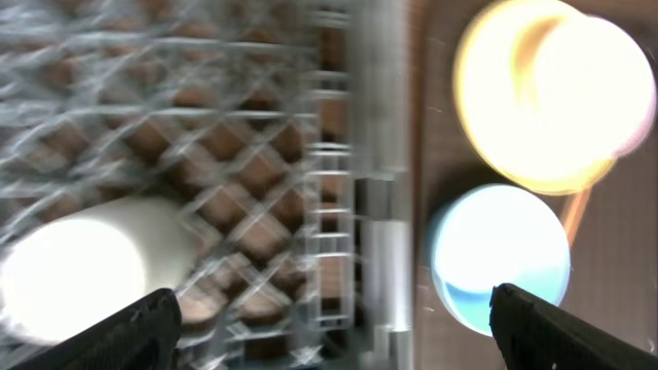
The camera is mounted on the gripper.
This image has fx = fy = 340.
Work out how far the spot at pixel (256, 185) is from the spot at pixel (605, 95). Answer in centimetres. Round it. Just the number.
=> 34
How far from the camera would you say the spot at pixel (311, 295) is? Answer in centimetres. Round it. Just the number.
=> 28
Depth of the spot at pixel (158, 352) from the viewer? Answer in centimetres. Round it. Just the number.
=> 9
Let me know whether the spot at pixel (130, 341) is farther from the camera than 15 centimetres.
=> no
